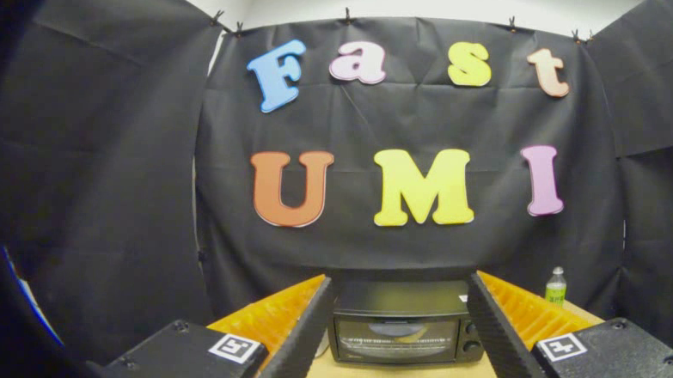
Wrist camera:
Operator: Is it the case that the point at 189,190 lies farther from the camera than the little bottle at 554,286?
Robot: Yep.
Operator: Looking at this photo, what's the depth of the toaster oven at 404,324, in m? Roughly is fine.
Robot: 0.47 m.
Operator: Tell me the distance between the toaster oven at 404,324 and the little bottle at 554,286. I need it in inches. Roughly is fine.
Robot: 18 in.
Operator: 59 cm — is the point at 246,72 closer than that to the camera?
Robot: Nope.
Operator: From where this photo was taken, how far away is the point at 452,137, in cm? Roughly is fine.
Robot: 97 cm.
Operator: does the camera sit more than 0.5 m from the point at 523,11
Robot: Yep.
